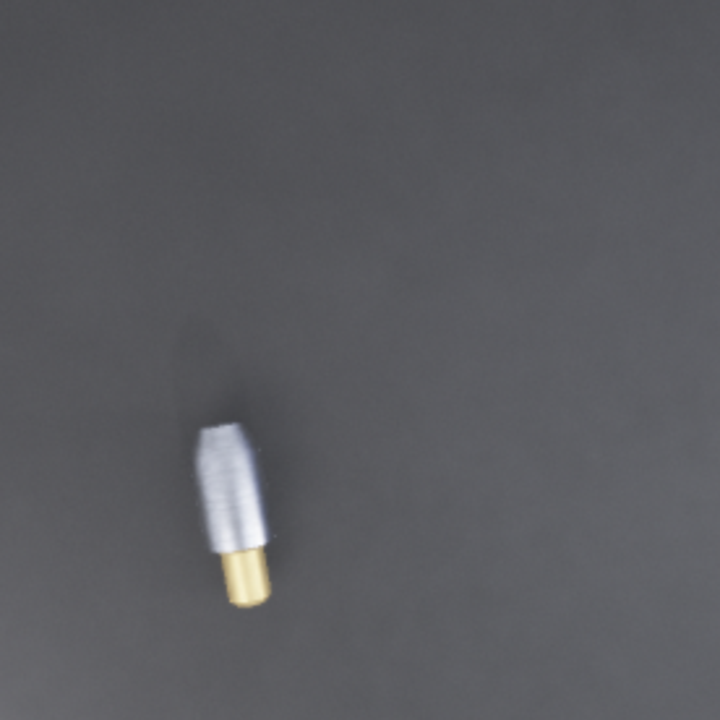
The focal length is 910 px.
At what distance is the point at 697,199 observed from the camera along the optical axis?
0.228m

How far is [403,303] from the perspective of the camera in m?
0.215

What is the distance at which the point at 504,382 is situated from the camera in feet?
0.719

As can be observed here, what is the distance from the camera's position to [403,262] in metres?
0.216

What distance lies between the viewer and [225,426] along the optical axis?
0.195 m

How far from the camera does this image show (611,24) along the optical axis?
8.83 inches

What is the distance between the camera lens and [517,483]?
0.720ft

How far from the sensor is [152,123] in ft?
0.678

